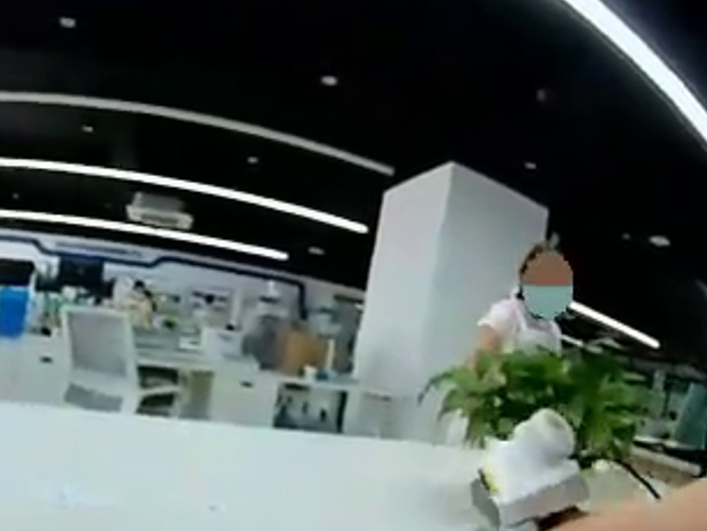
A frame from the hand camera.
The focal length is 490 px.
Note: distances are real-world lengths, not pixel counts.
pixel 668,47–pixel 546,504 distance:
210 cm
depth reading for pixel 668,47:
160 cm
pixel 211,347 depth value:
319 cm
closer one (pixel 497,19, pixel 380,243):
pixel 497,19
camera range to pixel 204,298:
438 cm
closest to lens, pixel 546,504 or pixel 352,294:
pixel 546,504
